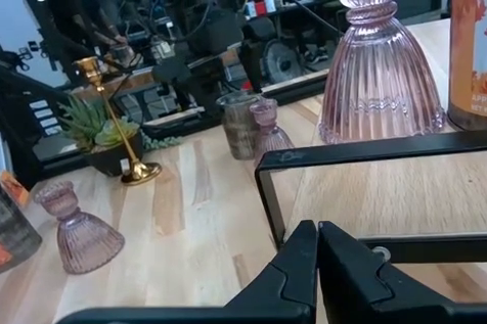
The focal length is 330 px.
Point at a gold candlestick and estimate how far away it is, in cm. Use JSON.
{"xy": [143, 172], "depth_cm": 54.5}
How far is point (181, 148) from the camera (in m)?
0.640
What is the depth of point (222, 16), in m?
0.413
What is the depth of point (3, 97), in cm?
58.1
